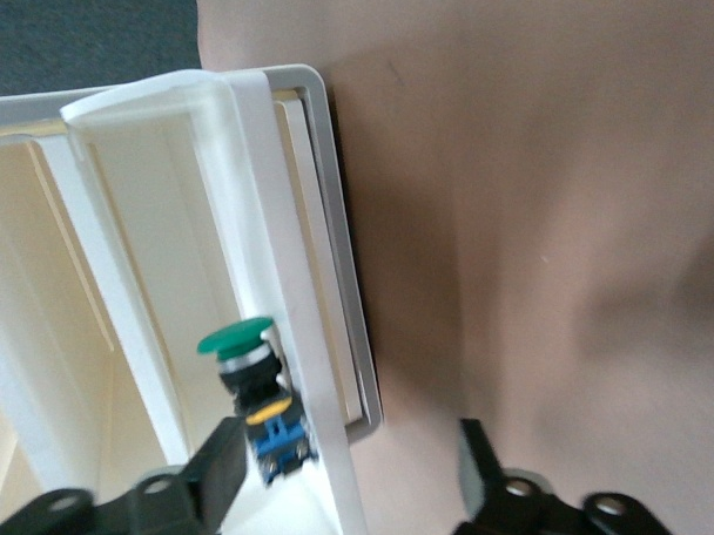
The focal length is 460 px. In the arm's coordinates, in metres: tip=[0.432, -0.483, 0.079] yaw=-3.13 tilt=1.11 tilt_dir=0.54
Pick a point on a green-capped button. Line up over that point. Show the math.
Green-capped button: at (238, 338)
Going straight down, the gripper lands at: (527, 365)
Offset right in the picture: about -0.086 m
Offset up in the picture: about 0.000 m
Picture right, in the arm's axes = (cos(yaw), sin(yaw)) = (cos(-3.13), sin(-3.13)) = (-1.000, -0.012)
Picture up, in the arm's axes = (-sin(yaw), cos(yaw)) = (0.012, -1.000)
Move = offset right * picture right + offset up * picture up = -0.086 * (-1.000, -0.012) + 0.000 * (0.012, -1.000) = (0.086, 0.001) m
New position = tip + move = (0.432, -0.483) + (0.086, 0.001) = (0.518, -0.482) m
Distance to move = sqrt(0.086^2 + 0.001^2) = 0.086 m
Lined up already (within 0.02 m)? 0.086 >= 0.02, so no
